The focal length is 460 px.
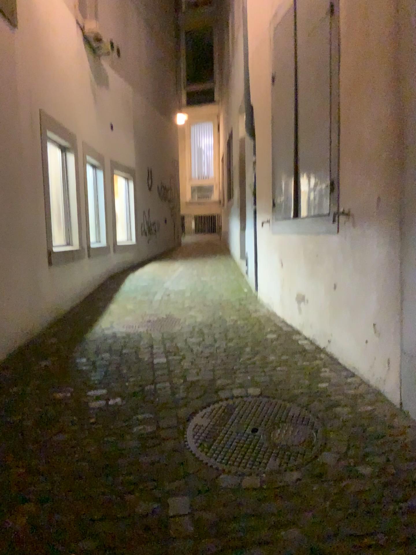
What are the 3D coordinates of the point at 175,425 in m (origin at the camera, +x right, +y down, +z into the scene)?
(-0.17, 0.82, 2.44)

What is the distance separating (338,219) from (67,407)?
2.11 m

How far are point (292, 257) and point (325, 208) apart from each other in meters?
0.79

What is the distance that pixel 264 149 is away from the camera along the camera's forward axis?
15.7 ft

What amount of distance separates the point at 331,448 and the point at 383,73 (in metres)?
1.95

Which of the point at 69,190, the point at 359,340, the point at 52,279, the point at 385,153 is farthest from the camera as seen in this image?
the point at 69,190

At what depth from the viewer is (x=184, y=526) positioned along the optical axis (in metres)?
1.72

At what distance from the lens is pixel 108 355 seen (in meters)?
3.52

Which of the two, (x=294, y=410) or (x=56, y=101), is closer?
(x=294, y=410)

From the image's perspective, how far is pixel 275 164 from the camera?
4.42 meters

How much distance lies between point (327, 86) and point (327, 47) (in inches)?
10.0

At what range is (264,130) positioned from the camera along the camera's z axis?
15.6 ft

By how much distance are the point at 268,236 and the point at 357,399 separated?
241cm

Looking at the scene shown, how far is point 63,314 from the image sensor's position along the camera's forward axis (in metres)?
4.69

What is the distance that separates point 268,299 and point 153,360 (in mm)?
1827

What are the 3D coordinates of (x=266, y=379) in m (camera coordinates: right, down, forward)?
(0.38, 0.70, 2.95)

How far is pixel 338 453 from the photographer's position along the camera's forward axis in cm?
213

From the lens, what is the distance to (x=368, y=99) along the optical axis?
2.63 m

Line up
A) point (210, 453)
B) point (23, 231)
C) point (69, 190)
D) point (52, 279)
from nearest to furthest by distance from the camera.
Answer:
point (210, 453) < point (23, 231) < point (52, 279) < point (69, 190)

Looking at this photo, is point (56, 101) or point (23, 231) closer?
point (23, 231)

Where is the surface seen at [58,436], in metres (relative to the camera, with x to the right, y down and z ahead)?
(-0.77, 0.85, 2.36)

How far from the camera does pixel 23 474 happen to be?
205 cm

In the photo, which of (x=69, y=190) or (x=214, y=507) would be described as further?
(x=69, y=190)
